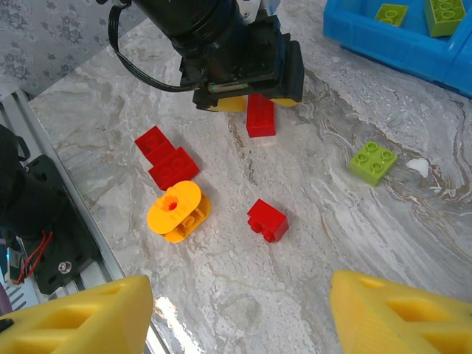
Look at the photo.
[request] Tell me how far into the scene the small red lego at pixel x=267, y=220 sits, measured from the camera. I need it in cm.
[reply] Somewhere near 25.9cm.
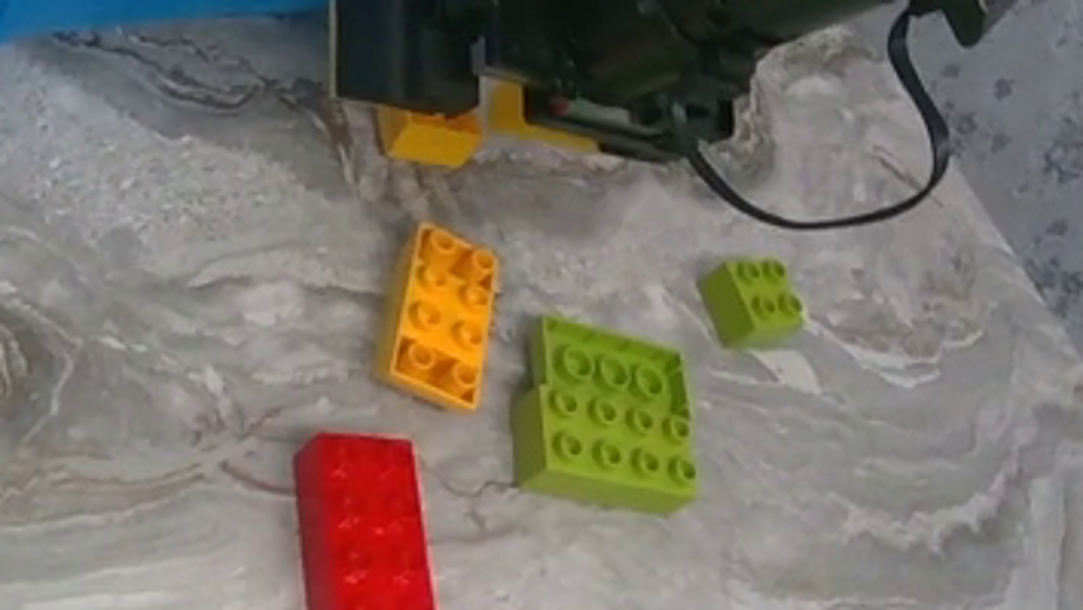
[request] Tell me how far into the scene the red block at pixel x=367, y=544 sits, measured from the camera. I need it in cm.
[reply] Somewhere near 34.1cm.
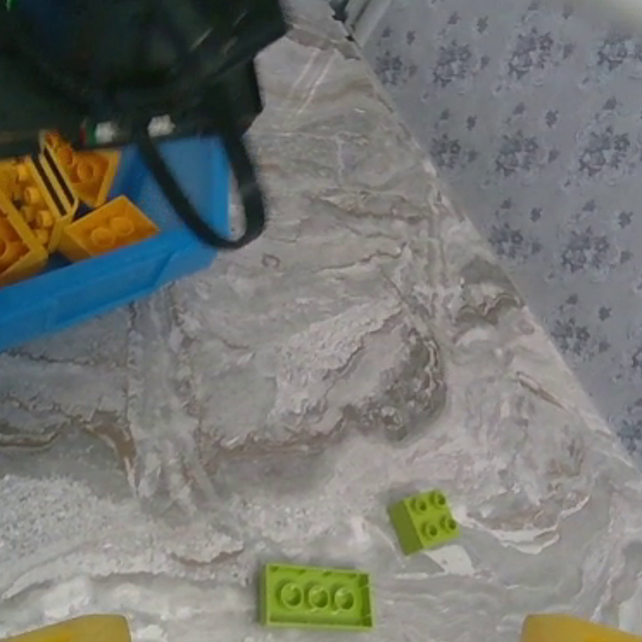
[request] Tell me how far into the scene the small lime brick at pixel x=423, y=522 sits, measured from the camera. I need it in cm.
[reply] Somewhere near 40.9cm.
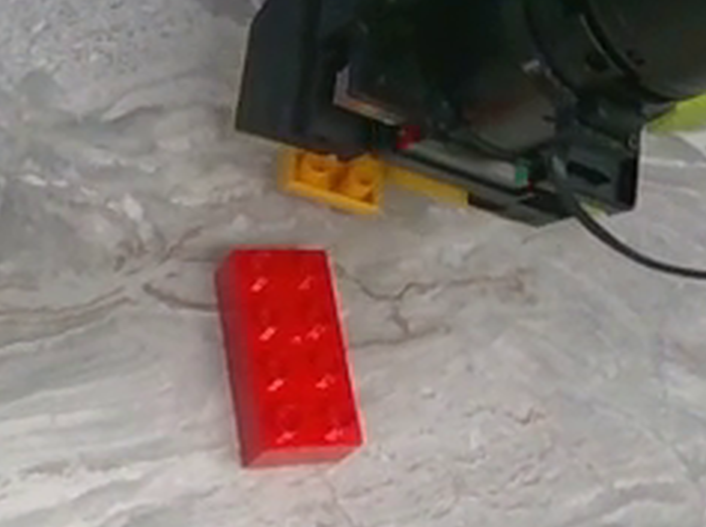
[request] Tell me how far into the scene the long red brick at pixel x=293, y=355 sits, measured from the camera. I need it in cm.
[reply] Somewhere near 34.7cm.
